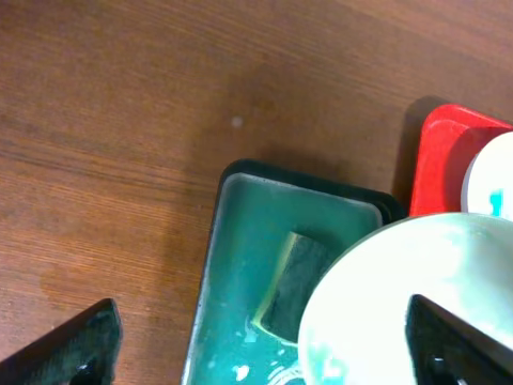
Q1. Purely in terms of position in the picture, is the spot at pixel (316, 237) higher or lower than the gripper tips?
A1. Higher.

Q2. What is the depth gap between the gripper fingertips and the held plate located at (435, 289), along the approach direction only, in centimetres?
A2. About 11.5 centimetres.

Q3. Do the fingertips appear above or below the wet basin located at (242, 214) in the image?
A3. Below.

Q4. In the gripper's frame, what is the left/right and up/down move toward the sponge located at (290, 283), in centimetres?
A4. 2.4 centimetres right and 15.0 centimetres down.

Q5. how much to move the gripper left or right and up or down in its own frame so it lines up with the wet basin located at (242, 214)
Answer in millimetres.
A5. 22 millimetres left and 92 millimetres down.

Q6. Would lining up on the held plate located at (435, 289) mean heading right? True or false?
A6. True.

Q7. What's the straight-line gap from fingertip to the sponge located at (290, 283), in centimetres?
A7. About 24.1 centimetres.

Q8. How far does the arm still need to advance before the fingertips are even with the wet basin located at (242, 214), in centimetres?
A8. About 21.8 centimetres.

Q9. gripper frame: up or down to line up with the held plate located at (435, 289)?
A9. Down.

